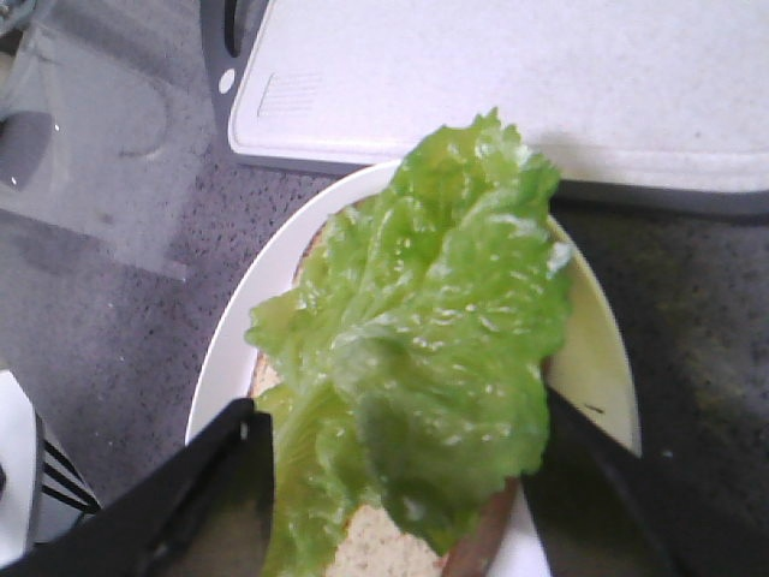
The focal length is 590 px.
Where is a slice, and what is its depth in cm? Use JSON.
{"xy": [374, 547], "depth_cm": 16.4}
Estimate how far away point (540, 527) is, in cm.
10.4
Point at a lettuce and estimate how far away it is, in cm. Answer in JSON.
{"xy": [433, 326], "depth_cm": 12.4}
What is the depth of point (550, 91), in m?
0.186
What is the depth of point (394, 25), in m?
0.254
